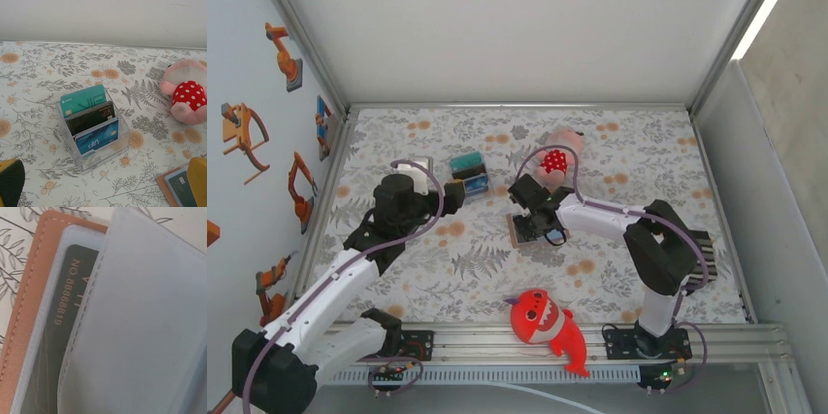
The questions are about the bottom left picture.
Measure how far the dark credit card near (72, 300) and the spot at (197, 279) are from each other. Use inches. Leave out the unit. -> 1.8
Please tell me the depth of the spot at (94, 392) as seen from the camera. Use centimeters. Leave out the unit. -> 9.6
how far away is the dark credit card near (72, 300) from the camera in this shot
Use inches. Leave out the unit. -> 4.3
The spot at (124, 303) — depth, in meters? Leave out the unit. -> 0.098
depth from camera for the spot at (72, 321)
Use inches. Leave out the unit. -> 4.3
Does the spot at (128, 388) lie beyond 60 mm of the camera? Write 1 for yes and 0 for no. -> 1
